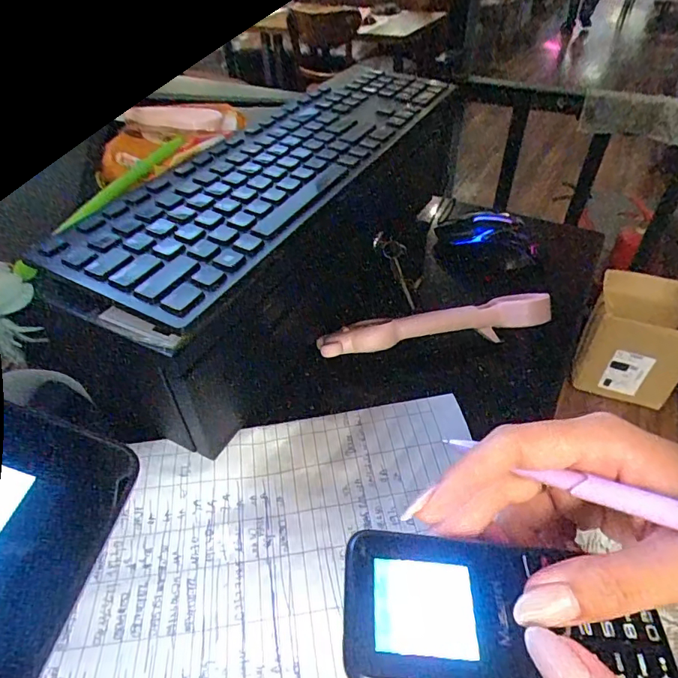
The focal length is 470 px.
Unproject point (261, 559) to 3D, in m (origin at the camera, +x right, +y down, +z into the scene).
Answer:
(-0.045, 0.127, 0.272)

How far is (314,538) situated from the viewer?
281mm

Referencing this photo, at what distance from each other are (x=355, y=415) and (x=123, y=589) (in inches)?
6.79

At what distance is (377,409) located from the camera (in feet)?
1.12

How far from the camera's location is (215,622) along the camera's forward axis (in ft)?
0.80

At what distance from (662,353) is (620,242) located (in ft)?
1.20

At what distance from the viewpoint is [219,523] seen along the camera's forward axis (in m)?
0.29

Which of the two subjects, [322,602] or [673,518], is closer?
[673,518]

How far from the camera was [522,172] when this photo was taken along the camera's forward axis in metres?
1.48

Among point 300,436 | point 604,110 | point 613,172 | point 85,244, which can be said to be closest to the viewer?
point 85,244

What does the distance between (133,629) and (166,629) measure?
0.054 ft

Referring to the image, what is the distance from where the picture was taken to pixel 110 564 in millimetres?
265

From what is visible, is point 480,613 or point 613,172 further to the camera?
point 613,172

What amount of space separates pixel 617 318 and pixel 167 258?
1336 millimetres

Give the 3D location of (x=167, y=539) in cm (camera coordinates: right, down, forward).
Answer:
(-10.1, 11.8, 27.9)

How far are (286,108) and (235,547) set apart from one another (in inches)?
14.75

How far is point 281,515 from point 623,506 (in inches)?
7.47

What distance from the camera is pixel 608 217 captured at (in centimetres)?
141.9

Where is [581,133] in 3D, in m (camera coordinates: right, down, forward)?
(0.663, -0.561, 1.293)

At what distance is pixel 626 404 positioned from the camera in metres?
1.41

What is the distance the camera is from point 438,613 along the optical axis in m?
0.16

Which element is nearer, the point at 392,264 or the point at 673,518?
the point at 673,518

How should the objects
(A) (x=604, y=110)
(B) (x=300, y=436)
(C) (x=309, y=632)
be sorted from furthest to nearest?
(A) (x=604, y=110) → (B) (x=300, y=436) → (C) (x=309, y=632)
